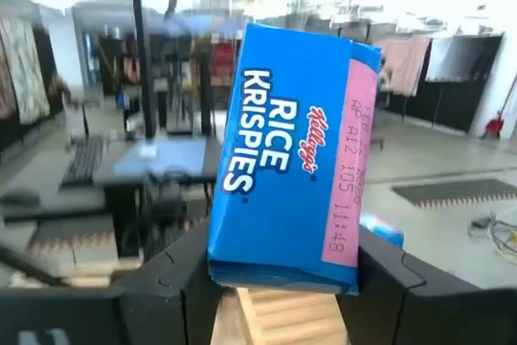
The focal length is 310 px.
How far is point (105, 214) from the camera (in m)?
0.922
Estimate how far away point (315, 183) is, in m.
0.077
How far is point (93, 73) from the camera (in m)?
4.048
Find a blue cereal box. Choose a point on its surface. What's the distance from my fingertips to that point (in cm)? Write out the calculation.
Where the fingertips would meet: pixel (272, 227), depth ≈ 10.9 cm
Blue cereal box: pixel (283, 235), depth ≈ 7.4 cm
Ahead = object depth - fingertip depth = 7.4 - 10.9 = -3.5 cm
Right of the fingertips ≈ -0.1 cm
Down from the fingertips ≈ -0.4 cm
Distance = √(ahead² + right² + down²) = √((-3.5)² + (-0.1)² + (-0.4)²) = 3.5 cm
